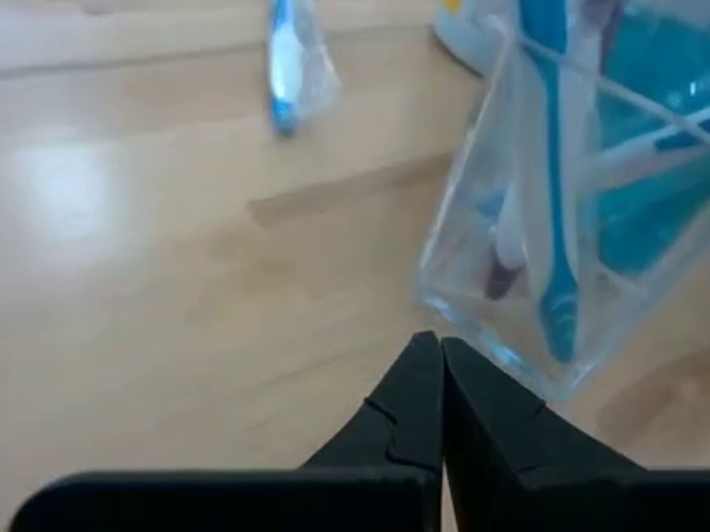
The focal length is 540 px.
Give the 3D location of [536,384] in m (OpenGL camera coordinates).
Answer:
(0.050, -0.033, -0.145)

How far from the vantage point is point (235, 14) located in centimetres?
26.0

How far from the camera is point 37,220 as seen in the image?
0.499ft

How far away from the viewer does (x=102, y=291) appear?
0.140m

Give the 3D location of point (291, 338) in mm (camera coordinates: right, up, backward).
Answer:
(-16, -19, -141)

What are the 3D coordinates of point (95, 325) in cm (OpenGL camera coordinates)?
(-6.2, -1.4, -13.4)

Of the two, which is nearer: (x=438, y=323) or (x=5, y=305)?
(x=5, y=305)

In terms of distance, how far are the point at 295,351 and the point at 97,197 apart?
0.254ft

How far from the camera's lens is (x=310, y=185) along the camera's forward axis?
7.31 inches

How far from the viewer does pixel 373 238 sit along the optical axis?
173 mm

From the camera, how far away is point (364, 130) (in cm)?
21.6

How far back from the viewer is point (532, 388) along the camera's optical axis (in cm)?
14.4

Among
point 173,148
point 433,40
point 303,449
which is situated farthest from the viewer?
point 433,40

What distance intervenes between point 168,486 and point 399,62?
25.5cm

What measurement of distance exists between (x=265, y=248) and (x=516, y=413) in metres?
0.105

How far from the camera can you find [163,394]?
125 millimetres

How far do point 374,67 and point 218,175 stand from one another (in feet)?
0.366

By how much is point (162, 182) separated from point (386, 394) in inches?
4.83

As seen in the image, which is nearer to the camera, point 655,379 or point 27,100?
point 655,379

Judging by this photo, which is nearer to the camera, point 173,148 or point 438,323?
point 438,323

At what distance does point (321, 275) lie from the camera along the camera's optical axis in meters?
0.158

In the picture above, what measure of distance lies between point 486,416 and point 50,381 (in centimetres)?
9.8

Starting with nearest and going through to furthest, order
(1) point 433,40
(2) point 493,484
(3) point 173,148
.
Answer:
(2) point 493,484
(3) point 173,148
(1) point 433,40
